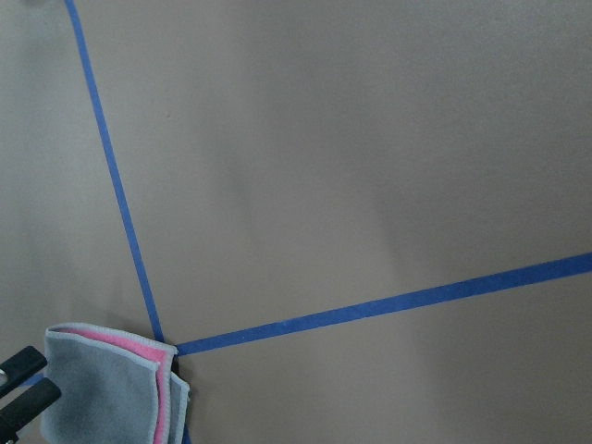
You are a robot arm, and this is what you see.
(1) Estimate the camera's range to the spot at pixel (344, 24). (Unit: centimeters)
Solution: Somewhere near 28.2 centimeters.
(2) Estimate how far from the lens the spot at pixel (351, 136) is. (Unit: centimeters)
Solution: It's 28.4 centimeters away.
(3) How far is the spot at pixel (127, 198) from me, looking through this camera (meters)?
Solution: About 0.376 meters.
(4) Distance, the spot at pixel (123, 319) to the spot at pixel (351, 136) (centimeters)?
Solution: I'd say 26.1 centimeters.
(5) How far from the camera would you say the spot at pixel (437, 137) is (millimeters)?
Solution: Its depth is about 260 millimeters.
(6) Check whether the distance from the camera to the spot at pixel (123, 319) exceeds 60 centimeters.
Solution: no
